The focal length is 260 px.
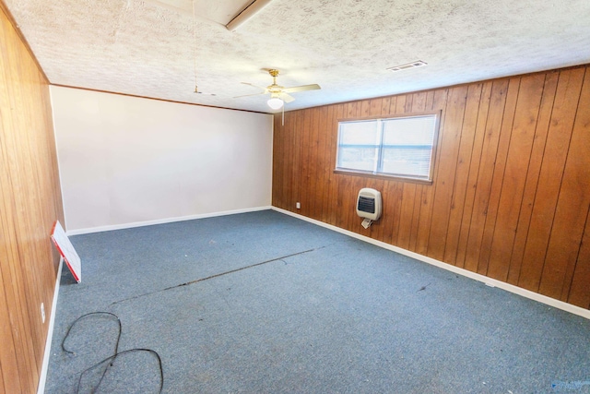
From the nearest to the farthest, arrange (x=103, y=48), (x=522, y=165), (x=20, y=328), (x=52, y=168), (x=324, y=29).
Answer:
(x=20, y=328), (x=324, y=29), (x=103, y=48), (x=522, y=165), (x=52, y=168)

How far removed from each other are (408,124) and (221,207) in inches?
159

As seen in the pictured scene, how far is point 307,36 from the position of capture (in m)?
1.99

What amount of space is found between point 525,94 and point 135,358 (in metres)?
4.24

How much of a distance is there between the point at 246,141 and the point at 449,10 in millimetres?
4766

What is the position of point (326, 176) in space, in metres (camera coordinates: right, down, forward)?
(0.61, -0.39, 4.99)

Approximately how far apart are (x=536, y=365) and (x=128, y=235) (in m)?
5.09

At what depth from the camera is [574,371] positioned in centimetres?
186

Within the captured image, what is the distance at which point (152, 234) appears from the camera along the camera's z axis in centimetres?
434

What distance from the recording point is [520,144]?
9.11 feet

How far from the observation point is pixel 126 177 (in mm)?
4566

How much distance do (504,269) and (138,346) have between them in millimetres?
3713

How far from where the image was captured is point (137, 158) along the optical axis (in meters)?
4.63

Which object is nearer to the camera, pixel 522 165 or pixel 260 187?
pixel 522 165

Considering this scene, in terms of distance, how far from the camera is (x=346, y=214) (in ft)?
15.5

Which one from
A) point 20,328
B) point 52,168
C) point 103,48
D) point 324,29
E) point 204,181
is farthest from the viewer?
point 204,181

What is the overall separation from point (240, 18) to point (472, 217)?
128 inches

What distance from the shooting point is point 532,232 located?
2748 millimetres

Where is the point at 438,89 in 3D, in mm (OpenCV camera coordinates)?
(1854, -1383, 3377)

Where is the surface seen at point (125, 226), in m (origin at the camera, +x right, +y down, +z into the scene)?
(-3.00, 0.52, 4.63)

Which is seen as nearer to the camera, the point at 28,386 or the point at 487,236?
the point at 28,386

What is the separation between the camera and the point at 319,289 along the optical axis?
9.33 ft
